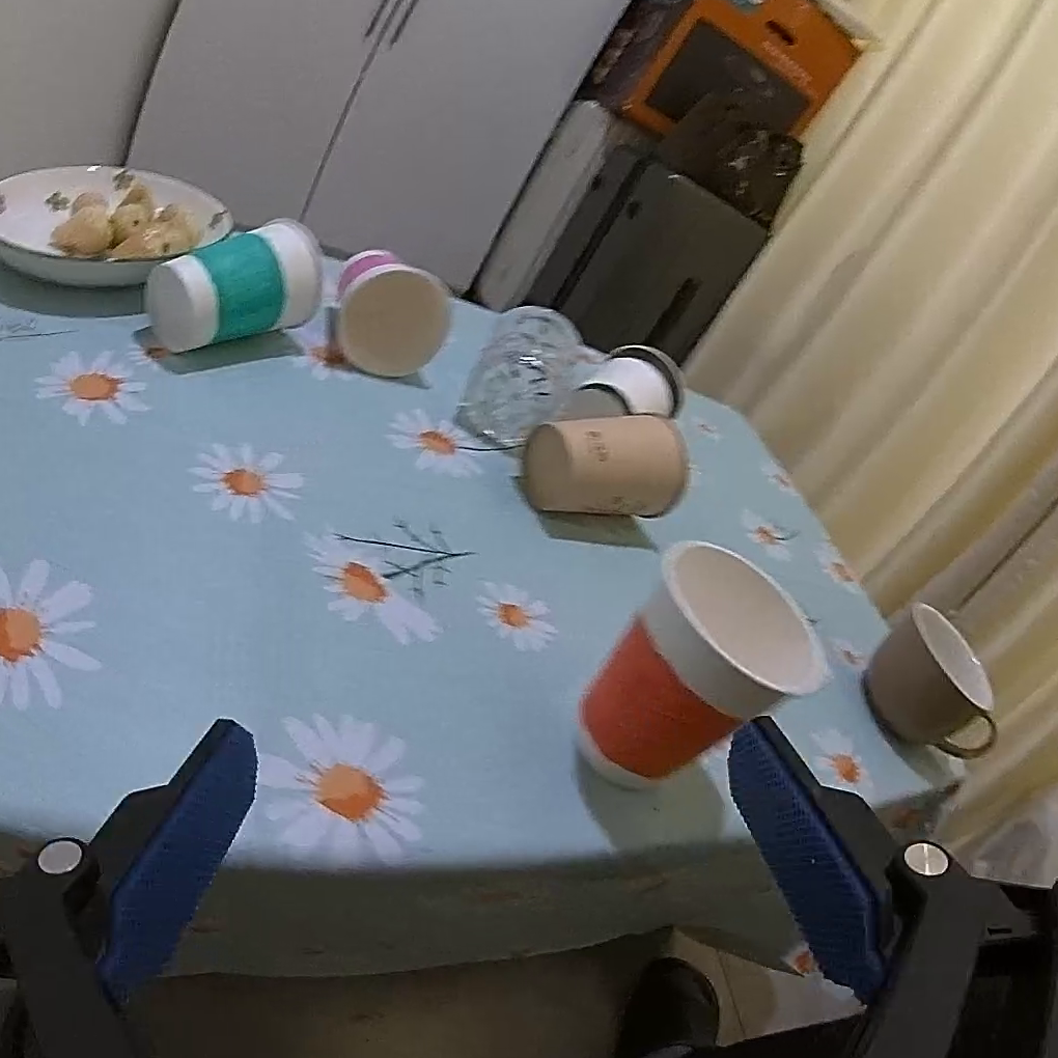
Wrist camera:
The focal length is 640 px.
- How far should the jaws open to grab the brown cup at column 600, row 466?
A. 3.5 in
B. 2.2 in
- B.
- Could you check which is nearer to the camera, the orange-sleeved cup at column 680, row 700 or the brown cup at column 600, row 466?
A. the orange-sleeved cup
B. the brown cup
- A.
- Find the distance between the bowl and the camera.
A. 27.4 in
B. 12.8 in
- B.
